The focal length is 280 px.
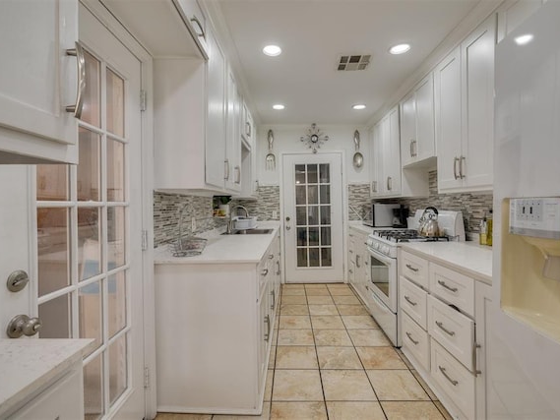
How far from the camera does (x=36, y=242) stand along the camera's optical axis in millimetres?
879

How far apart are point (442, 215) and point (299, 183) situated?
7.49 feet

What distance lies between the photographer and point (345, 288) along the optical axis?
13.3 ft

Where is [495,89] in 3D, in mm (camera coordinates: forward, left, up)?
(901, -703, 395)

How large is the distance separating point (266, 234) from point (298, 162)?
71.0 inches

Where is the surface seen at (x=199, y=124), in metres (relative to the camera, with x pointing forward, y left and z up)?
(1.63, 0.46, 0.49)

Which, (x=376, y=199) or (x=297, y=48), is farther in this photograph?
(x=376, y=199)

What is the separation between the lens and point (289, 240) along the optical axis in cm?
440

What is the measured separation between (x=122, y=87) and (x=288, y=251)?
3.35 metres

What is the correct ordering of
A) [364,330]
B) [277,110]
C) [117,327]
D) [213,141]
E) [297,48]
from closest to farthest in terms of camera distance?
1. [117,327]
2. [213,141]
3. [297,48]
4. [364,330]
5. [277,110]

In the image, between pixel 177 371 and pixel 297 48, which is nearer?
pixel 177 371

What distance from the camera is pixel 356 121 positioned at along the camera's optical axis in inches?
165

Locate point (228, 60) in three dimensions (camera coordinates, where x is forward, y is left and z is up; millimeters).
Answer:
(2250, 403, 1187)

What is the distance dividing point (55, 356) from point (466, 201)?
111 inches

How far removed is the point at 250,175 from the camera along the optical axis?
346 centimetres

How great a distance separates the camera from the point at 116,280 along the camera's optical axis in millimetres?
1380

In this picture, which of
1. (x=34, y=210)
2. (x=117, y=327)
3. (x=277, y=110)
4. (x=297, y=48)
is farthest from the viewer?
(x=277, y=110)

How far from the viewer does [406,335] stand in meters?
2.14

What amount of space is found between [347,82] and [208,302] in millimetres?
2450

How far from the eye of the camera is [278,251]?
11.8 ft

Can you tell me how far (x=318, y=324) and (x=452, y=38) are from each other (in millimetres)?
2680

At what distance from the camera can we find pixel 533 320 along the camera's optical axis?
80 cm

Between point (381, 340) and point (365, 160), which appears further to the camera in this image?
point (365, 160)
